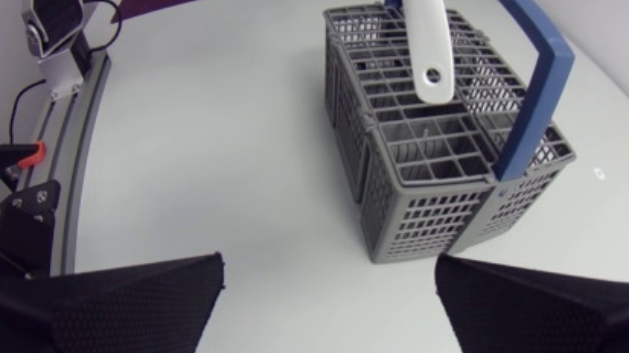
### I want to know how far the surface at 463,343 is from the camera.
3.2 inches

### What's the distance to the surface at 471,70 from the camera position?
10.2 inches

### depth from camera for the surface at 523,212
10.0 inches

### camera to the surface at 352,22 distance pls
11.8 inches

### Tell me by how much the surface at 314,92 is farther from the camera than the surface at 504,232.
4.9 inches

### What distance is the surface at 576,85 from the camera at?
17.6 inches

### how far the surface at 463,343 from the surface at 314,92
14.6 inches

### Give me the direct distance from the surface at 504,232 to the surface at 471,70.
6.1 inches

